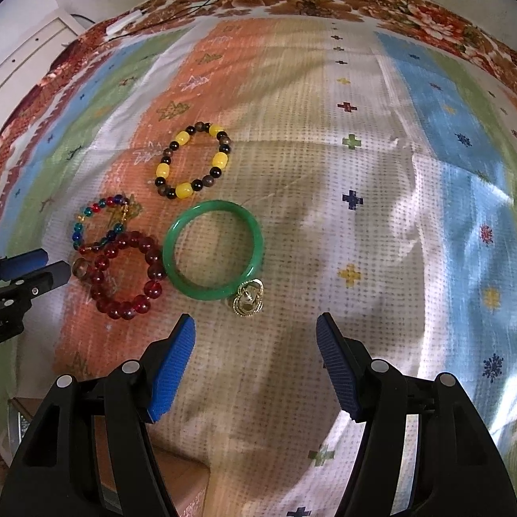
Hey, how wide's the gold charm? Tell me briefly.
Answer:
Approximately 0.017 metres.
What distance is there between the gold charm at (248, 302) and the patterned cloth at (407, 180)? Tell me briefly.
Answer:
roughly 0.154 metres
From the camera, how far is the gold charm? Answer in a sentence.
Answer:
The depth is 0.153 metres.
